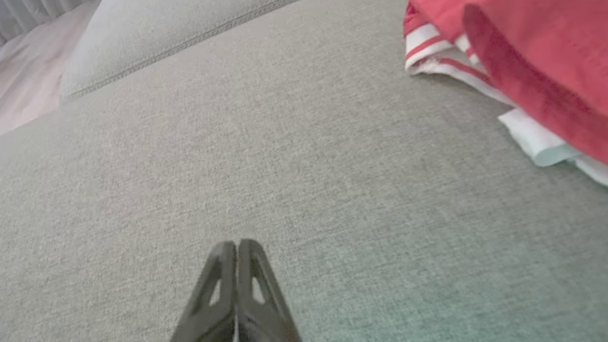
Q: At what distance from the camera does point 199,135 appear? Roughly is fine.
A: 9 inches
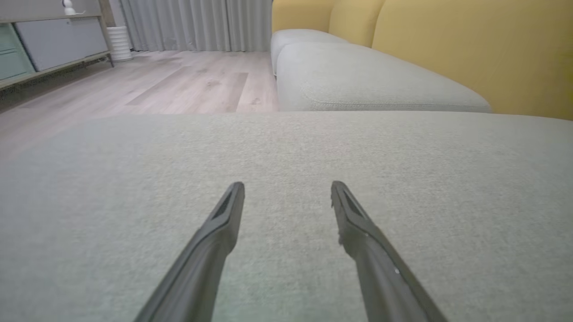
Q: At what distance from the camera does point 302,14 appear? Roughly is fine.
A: 89 inches
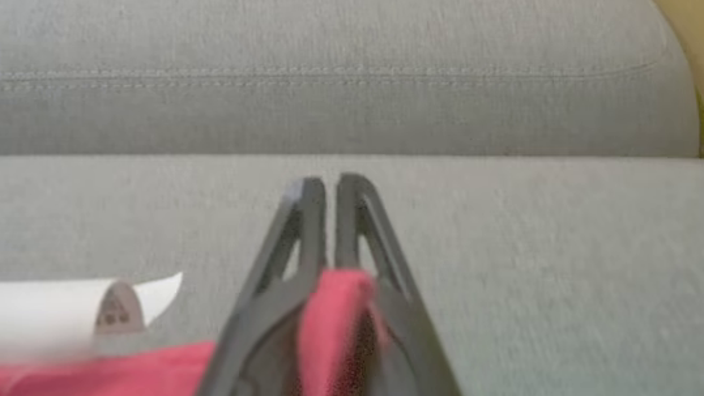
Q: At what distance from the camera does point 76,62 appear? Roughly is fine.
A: 14 inches
